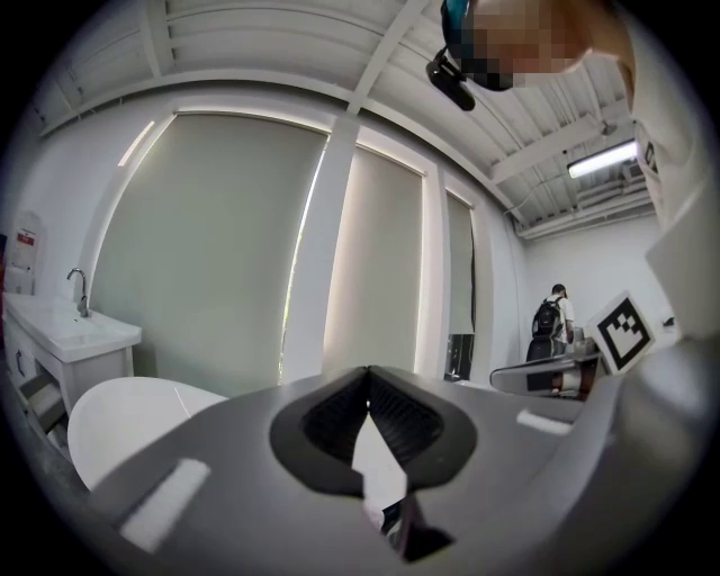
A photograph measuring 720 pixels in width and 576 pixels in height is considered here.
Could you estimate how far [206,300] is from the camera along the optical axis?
740mm

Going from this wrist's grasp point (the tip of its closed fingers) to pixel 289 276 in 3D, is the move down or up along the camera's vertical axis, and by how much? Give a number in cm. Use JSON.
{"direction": "up", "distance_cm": 10.7}

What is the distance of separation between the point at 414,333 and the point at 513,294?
1.521 m

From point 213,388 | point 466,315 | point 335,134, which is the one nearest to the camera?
point 213,388

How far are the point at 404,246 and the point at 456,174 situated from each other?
3.501ft

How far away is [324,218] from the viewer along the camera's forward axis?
923mm

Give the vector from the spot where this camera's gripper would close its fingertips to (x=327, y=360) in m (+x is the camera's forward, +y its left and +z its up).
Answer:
(0.879, 0.180, -0.404)

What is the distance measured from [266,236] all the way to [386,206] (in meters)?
0.903

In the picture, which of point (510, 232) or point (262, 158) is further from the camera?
point (510, 232)

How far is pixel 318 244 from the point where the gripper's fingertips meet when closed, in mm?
856

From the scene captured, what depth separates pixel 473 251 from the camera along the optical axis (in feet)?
5.452

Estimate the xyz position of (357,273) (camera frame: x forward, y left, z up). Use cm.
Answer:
(111.7, -0.6, 7.7)

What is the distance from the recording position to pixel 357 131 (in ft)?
3.616

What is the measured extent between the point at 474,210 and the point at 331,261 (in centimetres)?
189.5

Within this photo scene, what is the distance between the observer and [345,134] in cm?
105.9

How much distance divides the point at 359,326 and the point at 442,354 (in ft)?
2.034

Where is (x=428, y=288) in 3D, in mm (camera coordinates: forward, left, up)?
(1252, -548, -22)

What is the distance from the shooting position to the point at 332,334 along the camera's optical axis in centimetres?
101.7

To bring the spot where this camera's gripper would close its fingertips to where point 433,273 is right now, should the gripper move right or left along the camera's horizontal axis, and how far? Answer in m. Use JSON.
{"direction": "right", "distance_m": 0.576}

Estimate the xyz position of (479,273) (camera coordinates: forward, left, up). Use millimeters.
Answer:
(1591, -1311, 125)

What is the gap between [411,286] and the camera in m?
1.267

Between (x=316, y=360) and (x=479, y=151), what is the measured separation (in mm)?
2341

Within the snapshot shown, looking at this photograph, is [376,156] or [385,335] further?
[376,156]

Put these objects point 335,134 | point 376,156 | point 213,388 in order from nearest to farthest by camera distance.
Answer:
point 213,388 < point 335,134 < point 376,156

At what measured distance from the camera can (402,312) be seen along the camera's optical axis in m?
1.213

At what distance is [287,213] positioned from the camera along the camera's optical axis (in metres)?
0.953

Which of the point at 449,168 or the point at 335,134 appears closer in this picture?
the point at 335,134
